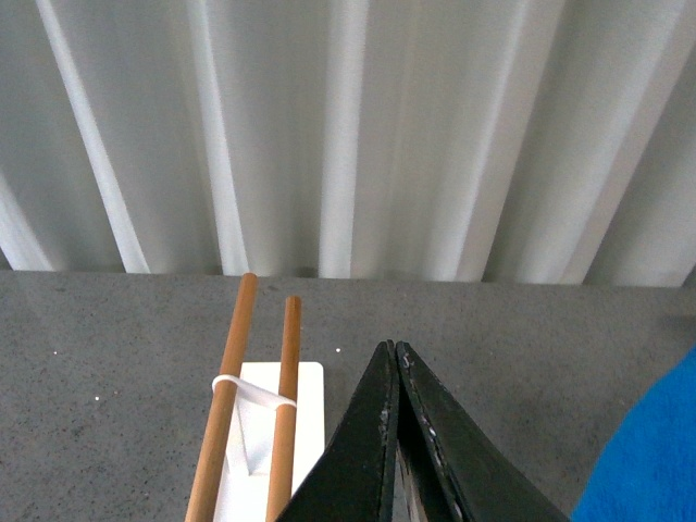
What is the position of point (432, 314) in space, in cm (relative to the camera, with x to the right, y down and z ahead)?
(11.4, 6.3, 59.0)

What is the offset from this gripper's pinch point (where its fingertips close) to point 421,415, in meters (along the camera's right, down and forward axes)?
(0.004, 0.004, -0.028)

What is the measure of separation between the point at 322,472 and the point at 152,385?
1.522 ft

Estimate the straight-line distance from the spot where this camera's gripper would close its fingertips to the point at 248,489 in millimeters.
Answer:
336

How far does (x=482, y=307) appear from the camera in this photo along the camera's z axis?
1.999ft

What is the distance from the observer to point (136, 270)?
62.8cm

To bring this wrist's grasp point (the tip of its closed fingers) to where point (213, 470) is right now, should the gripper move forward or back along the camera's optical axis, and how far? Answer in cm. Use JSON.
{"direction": "forward", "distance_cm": 14.5}

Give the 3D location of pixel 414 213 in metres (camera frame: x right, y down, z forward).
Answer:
(0.094, -0.076, 0.609)

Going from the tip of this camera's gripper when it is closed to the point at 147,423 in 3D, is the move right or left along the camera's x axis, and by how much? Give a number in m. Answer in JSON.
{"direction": "left", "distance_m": 0.208}

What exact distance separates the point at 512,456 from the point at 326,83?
432 millimetres

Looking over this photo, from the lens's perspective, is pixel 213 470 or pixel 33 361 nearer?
pixel 213 470

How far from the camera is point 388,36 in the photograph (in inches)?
17.43

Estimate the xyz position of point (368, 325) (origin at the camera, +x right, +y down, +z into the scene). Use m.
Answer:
(0.026, 0.075, 0.566)

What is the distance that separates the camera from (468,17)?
44.7 cm

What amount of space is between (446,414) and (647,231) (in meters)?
0.703

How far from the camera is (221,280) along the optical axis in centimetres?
63.2

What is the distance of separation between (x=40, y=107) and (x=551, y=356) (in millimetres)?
690

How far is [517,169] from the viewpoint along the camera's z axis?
58.4 cm

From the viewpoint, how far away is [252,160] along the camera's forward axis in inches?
20.54

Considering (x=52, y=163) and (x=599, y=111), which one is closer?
(x=599, y=111)

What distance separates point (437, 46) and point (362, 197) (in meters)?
0.191

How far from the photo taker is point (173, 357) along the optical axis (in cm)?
50.1

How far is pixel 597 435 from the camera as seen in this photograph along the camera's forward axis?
44.4 centimetres

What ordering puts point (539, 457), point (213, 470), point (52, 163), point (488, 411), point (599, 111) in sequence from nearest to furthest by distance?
point (213, 470) → point (539, 457) → point (488, 411) → point (599, 111) → point (52, 163)

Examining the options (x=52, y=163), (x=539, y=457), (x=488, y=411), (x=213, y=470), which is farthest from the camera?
(x=52, y=163)

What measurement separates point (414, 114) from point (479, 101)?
0.242ft
